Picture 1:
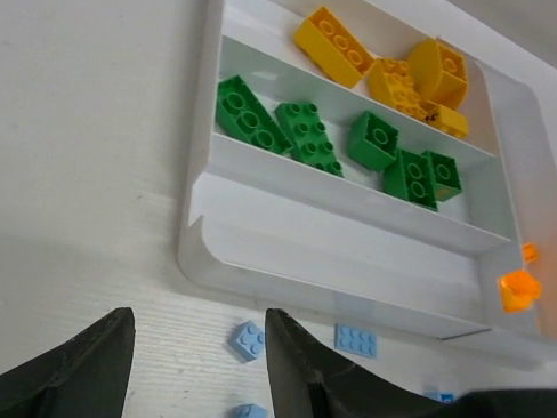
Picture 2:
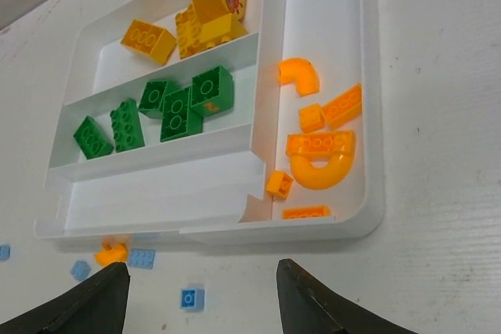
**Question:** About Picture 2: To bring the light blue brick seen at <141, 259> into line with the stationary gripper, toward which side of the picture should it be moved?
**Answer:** Right

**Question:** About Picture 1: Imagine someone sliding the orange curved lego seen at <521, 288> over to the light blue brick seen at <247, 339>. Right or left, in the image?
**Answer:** Left

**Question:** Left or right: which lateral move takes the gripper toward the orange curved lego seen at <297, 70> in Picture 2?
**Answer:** Right

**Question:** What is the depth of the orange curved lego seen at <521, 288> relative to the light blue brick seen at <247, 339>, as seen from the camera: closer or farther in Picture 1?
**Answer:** Farther

